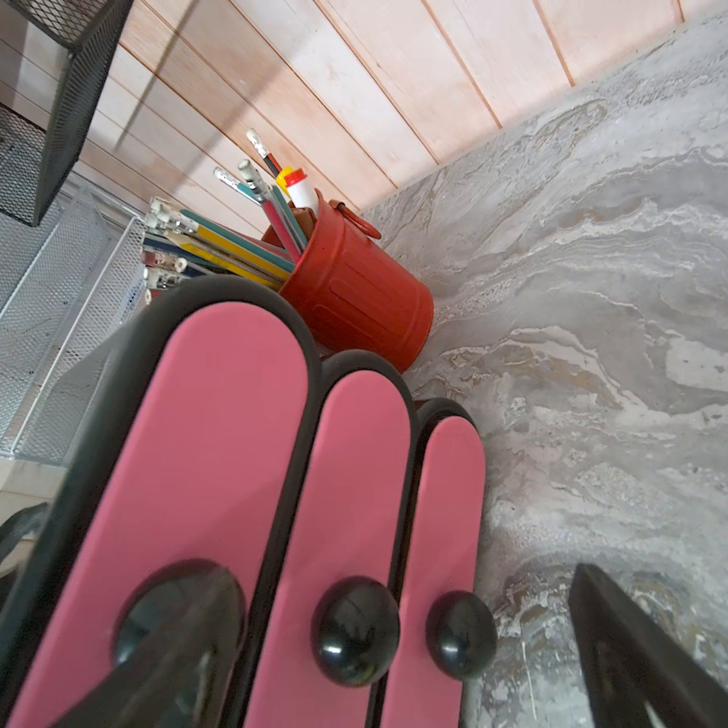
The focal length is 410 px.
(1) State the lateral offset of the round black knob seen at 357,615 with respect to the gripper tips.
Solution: left 1.7cm
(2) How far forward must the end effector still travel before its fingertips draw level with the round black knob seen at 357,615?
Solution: 1.8cm
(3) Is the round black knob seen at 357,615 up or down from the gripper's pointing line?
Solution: down
